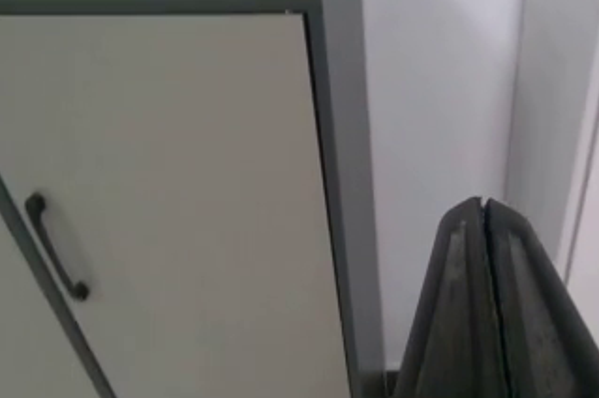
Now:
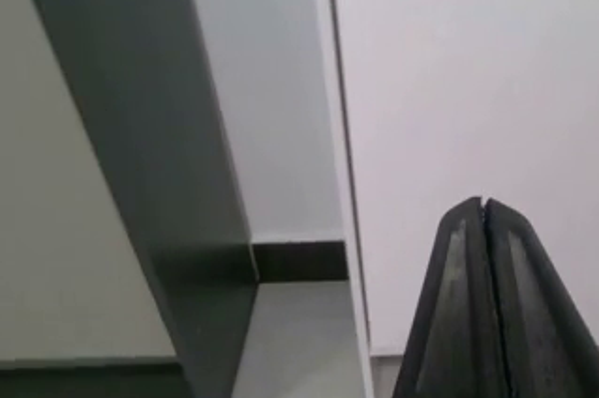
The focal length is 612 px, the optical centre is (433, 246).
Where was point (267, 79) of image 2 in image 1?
[424, 253]
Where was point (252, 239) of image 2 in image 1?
[387, 365]
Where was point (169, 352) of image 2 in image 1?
out of view
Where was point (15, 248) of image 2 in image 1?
out of view
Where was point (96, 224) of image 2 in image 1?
out of view
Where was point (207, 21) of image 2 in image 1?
[382, 212]
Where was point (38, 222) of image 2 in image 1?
out of view
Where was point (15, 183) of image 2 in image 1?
out of view
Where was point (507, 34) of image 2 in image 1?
out of view
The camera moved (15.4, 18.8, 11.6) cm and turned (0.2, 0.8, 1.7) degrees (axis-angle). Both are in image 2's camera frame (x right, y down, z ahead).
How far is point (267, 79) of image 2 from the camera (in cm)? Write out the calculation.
Match in image 1: (424, 253)
Lens distortion: small
Without the rotation = (424, 253) rotated by (-0.2, -0.8, -1.7) degrees = (416, 256)
Parallax in y = 256 - 79 = 177 px
Pixels from centre = 256 - 246 = 10 px
Depth = (focal length * move down - pixels from centre * move ahead) / parallax = (612 * 18.8 - 10 * 11.6) / 177 = (11505.6 - 116) / 177 = 11389.6 / 177 = 64.3 cm
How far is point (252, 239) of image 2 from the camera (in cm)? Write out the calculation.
Match in image 1: (387, 365)
Lens distortion: small
Without the rotation = (387, 365) rotated by (-0.2, -0.8, -1.7) degrees = (382, 369)
Parallax in x = 382 - 252 = 130 px
Pixels from centre = 382 - 433 = -51 px
Depth = (focal length * move right - pixels from centre * move ahead) / parallax = (612 * 15.4 - (-51) * 11.6) / 130 = (9424.8 - (-591.6)) / 130 = 10016.4 / 130 = 77.0 cm
